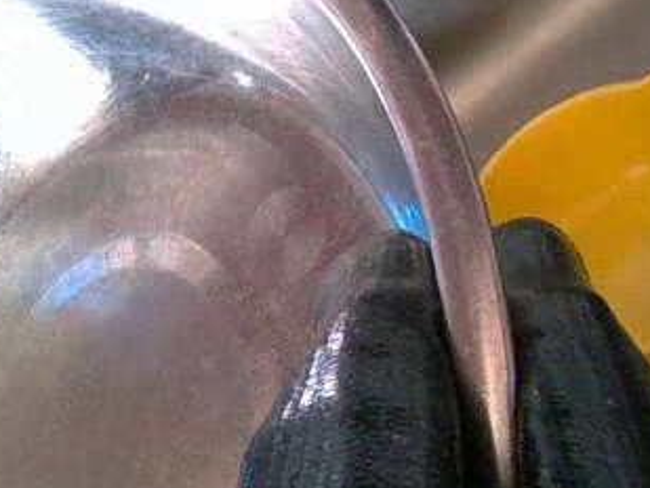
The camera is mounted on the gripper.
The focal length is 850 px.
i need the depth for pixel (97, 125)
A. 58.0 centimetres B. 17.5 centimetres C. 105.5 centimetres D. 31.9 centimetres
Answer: B. 17.5 centimetres
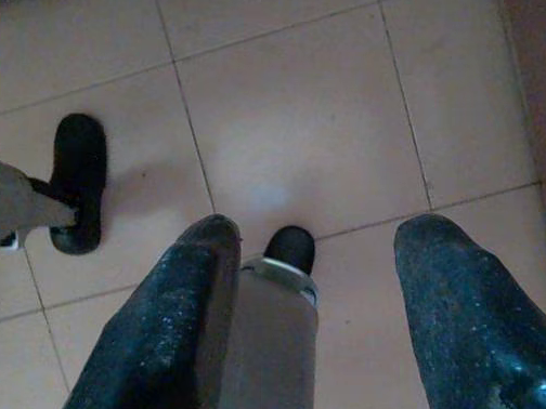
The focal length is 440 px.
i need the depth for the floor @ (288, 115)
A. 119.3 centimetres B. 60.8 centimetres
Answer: B. 60.8 centimetres
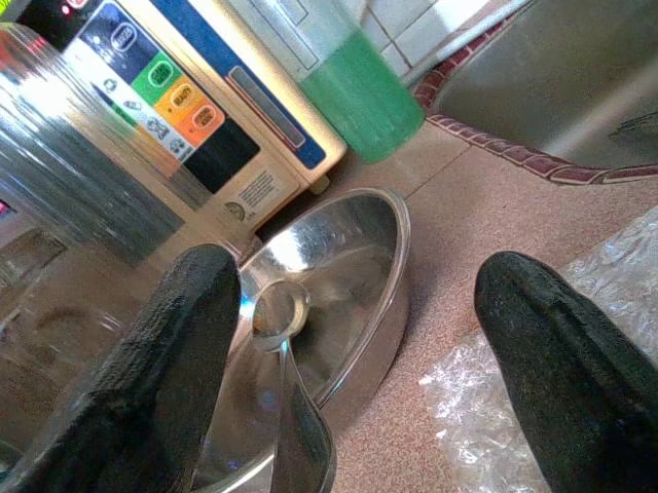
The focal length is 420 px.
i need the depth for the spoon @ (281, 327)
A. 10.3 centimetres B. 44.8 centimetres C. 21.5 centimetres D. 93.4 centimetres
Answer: C. 21.5 centimetres
